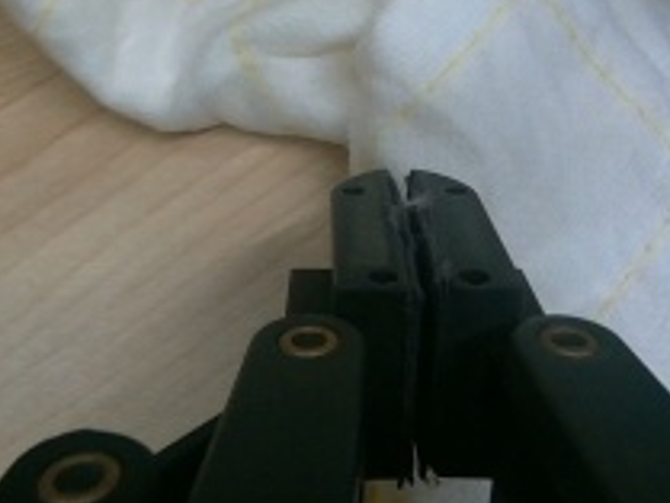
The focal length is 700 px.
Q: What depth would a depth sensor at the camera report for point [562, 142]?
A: 11.0 centimeters
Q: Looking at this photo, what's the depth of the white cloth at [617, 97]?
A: 11.6 centimeters
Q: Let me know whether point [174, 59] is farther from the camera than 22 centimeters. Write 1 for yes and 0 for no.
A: 0
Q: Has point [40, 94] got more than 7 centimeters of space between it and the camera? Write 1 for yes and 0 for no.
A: 1
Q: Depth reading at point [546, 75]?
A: 11.0 centimeters
